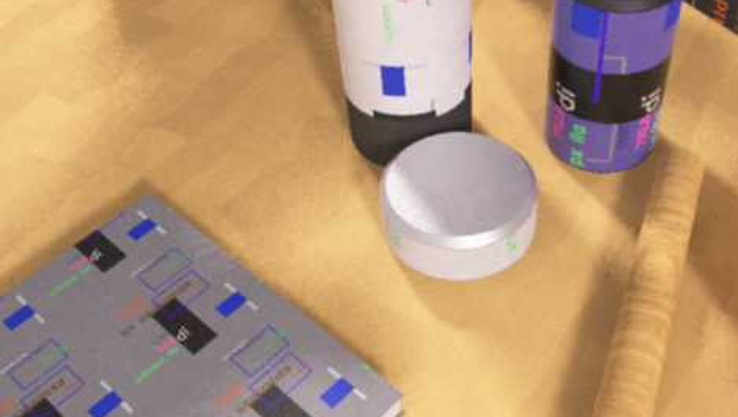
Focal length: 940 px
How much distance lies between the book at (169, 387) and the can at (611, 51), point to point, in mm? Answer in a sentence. The Euclidean distance from the book at (169, 387) to the can at (611, 51) measures 274 mm.
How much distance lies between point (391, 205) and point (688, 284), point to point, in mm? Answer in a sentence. The Euclidean distance from point (391, 205) to point (688, 284) measures 160 mm.
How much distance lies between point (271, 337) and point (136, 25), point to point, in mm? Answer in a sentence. The Euclidean distance from point (271, 337) to point (136, 25) measures 312 mm.
